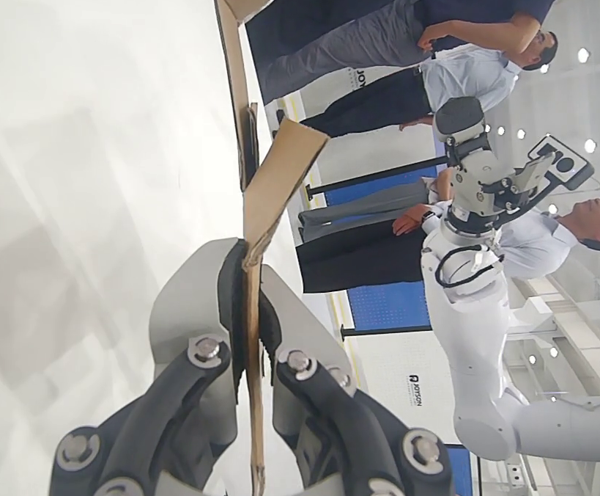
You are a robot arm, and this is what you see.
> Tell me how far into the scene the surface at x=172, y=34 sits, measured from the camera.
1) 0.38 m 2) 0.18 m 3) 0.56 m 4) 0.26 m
1
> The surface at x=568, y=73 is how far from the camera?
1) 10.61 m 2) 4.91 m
2
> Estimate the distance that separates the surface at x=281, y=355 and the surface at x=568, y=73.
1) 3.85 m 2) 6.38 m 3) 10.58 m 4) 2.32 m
2
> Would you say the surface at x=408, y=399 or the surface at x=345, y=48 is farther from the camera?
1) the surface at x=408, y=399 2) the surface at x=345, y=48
1
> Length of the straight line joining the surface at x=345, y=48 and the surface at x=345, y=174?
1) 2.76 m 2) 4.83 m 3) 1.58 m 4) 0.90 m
3
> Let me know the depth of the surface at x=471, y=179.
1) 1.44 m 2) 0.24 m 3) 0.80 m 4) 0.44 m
4
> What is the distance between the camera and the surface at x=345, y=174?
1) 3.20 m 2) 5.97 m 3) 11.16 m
1
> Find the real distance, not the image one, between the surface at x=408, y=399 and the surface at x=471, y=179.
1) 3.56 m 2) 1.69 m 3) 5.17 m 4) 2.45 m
1
